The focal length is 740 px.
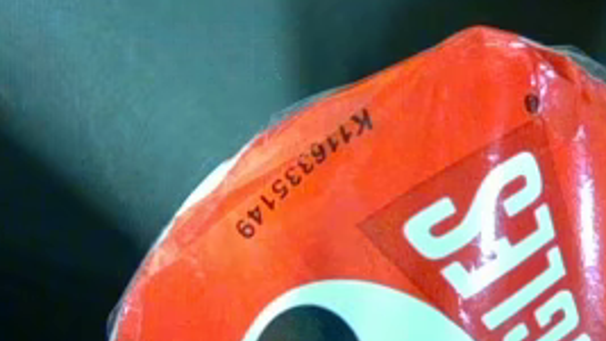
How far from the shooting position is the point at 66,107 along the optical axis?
18.7cm

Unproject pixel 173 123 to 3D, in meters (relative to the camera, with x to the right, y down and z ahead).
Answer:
(-0.031, -0.011, 0.193)

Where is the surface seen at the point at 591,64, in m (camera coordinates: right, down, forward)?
(0.089, -0.033, 0.218)

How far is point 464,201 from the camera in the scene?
70 mm

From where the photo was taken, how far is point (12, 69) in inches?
7.17

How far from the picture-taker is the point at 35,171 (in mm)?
188

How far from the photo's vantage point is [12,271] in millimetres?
191

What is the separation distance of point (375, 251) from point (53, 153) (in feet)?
0.443

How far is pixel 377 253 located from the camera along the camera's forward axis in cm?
7.0

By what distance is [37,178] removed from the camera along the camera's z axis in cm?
18.8

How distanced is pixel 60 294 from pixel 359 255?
14.2 centimetres

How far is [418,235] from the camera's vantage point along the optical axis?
2.75 inches

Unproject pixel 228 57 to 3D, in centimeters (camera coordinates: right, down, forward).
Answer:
(-1.8, -2.8, 19.3)

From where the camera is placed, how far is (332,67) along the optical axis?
0.654 ft
